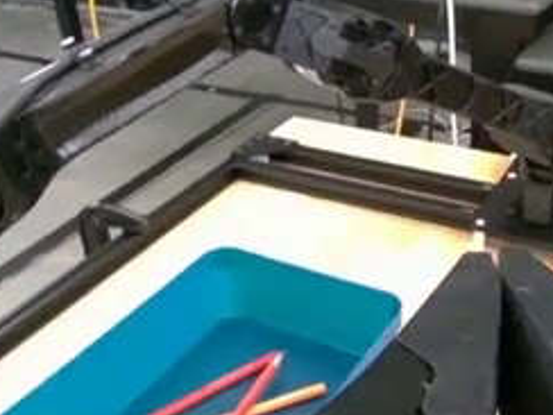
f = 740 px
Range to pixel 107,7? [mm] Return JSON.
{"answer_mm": 4053}
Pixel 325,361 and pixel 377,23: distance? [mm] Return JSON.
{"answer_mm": 280}
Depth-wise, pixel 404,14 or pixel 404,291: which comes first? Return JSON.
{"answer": "pixel 404,291"}
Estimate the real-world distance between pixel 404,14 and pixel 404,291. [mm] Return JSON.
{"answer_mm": 571}
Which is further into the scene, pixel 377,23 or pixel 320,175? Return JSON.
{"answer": "pixel 320,175"}
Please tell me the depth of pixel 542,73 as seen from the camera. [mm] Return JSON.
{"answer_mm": 955}
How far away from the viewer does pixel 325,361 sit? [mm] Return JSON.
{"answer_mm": 608}
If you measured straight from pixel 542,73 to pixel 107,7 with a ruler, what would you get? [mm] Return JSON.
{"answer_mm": 3446}
